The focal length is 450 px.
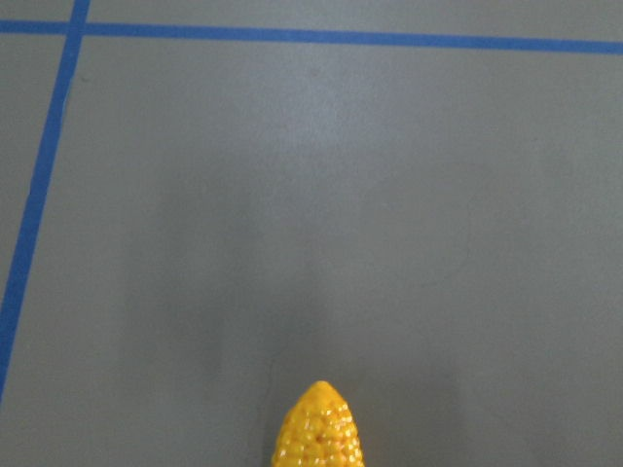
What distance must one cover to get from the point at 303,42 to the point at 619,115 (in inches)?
8.00

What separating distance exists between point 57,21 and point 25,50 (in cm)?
2.7

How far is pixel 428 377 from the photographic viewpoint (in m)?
0.223

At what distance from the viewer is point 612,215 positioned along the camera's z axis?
0.844ft

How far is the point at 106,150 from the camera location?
0.253 metres

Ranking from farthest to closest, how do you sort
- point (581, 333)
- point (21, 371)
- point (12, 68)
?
point (12, 68), point (581, 333), point (21, 371)

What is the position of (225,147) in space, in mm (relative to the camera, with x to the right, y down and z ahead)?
(-49, -48, 257)

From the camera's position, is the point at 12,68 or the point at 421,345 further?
the point at 12,68

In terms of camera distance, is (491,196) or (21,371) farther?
(491,196)

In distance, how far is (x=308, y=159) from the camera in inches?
10.15

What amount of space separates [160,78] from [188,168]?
0.208 ft

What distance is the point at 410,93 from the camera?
0.275m

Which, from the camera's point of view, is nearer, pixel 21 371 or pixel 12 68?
pixel 21 371

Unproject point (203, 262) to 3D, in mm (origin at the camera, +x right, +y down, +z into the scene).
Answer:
(-56, 16, 236)

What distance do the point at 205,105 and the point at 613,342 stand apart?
0.851ft

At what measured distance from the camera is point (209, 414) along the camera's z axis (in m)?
0.213

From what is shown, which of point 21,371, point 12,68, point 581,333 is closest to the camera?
point 21,371

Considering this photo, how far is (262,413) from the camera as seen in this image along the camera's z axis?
0.214m

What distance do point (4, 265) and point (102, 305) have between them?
5.6 centimetres

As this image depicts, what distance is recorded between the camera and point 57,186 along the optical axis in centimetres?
24.5

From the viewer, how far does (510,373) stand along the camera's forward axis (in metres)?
0.227

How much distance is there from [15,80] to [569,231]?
33.3 centimetres

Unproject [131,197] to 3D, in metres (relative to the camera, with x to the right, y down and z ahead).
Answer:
(-0.098, -0.019, 0.245)
